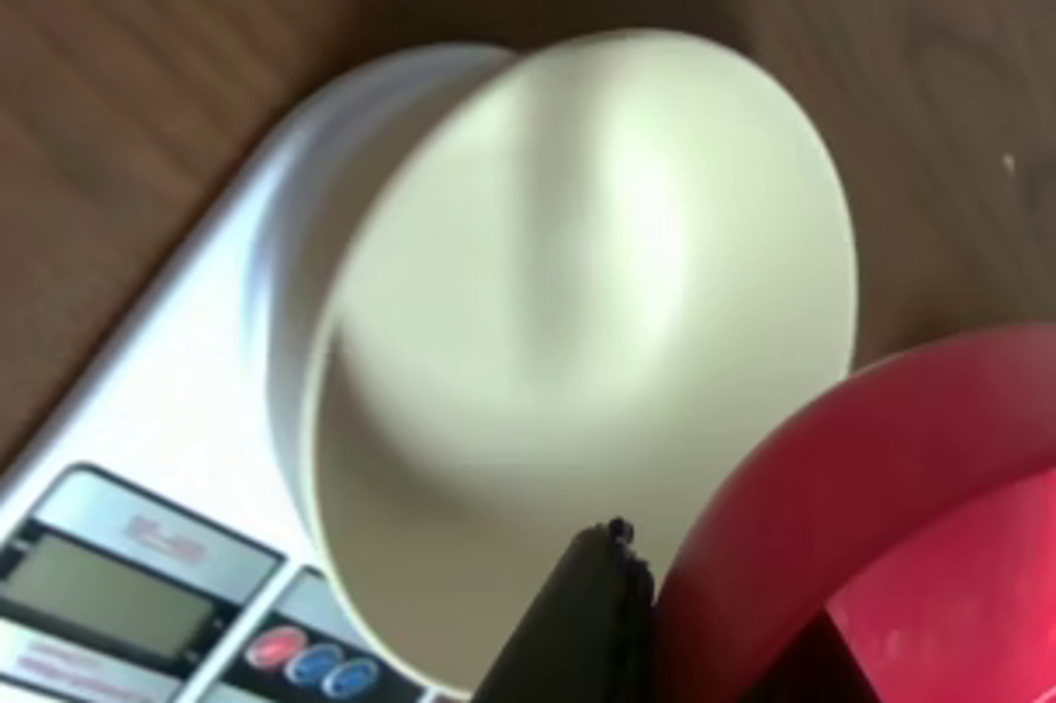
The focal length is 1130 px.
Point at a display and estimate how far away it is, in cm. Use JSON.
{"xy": [70, 580], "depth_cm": 27.7}
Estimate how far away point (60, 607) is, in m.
0.277
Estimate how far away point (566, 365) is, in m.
0.347
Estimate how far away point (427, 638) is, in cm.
26.4
